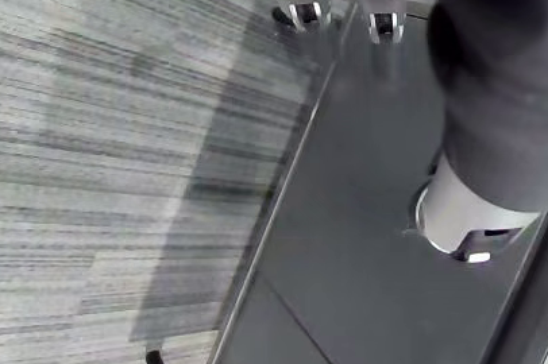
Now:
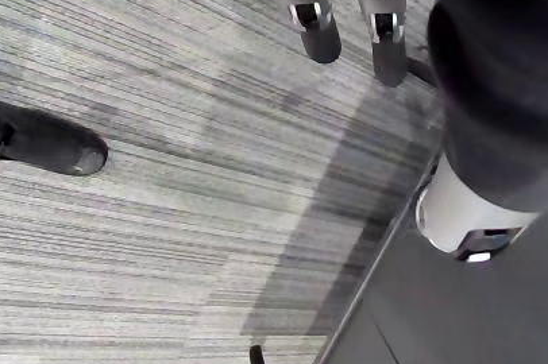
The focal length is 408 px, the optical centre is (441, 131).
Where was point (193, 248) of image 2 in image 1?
[46, 251]
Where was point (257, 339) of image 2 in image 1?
[152, 343]
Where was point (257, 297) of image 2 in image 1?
[143, 297]
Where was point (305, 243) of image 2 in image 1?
[192, 229]
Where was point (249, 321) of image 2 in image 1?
[138, 325]
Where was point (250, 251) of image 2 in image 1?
[122, 246]
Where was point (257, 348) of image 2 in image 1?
[154, 353]
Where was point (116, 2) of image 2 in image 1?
out of view
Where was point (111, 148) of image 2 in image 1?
out of view
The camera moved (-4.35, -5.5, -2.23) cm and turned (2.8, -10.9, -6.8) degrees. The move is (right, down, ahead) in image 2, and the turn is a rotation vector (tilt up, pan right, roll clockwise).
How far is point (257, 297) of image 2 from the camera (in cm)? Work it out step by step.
Same point in image 1: (143, 297)
Lens distortion: small
With the camera's turn undone = (143, 297) rotated by (-2.8, 10.9, 6.8) degrees = (228, 271)
Shift in x = 228 - 257 = -29 px
Pixels from centre = 228 - 441 = -213 px
Depth = (focal length * move right - pixels from centre * move ahead) / shift = (408 * (-4.35) - (-213) * (-2.23)) / (-29) = (-1774.8 - 474.99) / (-29) = -2249.79 / (-29) = 77.6 cm
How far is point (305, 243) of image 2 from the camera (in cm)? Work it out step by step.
Same point in image 1: (192, 229)
Lens distortion: small
With the camera's turn undone = (192, 229) rotated by (-2.8, 10.9, 6.8) degrees = (277, 217)
Shift in x = 277 - 305 = -28 px
Pixels from centre = 277 - 441 = -164 px
Depth = (focal length * move right - pixels from centre * move ahead) / shift = (408 * (-4.35) - (-164) * (-2.23)) / (-28) = (-1774.8 - 365.72) / (-28) = -2140.52 / (-28) = 76.4 cm
